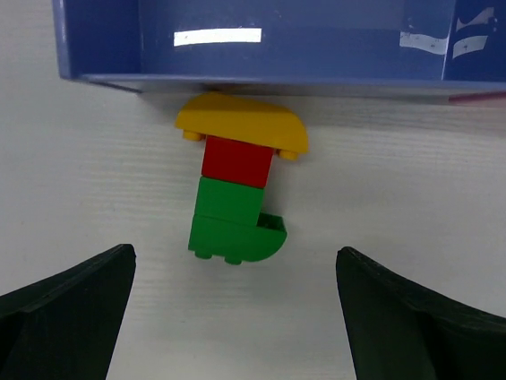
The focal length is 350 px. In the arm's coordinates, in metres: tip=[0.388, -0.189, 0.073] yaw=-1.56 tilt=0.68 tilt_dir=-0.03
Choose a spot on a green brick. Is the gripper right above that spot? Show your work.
Green brick: pixel (226, 201)
Where the gripper would land: (233, 238)
Offset right in the image ≈ -0.003 m
Offset up in the image ≈ 0.019 m
Image right, in the arm's axes = (cos(yaw), sin(yaw)) = (cos(-1.56), sin(-1.56)) = (0.011, -1.000)
Image up, in the arm's axes = (-sin(yaw), cos(yaw)) = (1.000, 0.011)
Move = offset right × image right + offset up × image up = -0.003 × (0.011, -1.000) + 0.019 × (1.000, 0.011) = (0.019, 0.003) m
Target = tip + move = (0.388, -0.189) + (0.019, 0.003) = (0.407, -0.186) m
Distance to move = √(0.019² + 0.003²) = 0.019 m
Lined up (within 0.02 m)? 0.019 < 0.02, so yes
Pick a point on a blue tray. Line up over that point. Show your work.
Blue tray: pixel (295, 42)
Where the gripper would land: (233, 238)
Offset right in the image ≈ 0.032 m
Offset up in the image ≈ 0.096 m
Image right, in the arm's axes = (cos(yaw), sin(yaw)) = (cos(-1.56), sin(-1.56)) = (0.011, -1.000)
Image up, in the arm's axes = (-sin(yaw), cos(yaw)) = (1.000, 0.011)
Move = offset right × image right + offset up × image up = 0.032 × (0.011, -1.000) + 0.096 × (1.000, 0.011) = (0.096, -0.031) m
Target = tip + move = (0.388, -0.189) + (0.096, -0.031) = (0.484, -0.220) m
Distance to move = √(0.096² + (-0.031)²) = 0.101 m
Lined up already (within 0.02 m)? 0.101 ≥ 0.02, so no
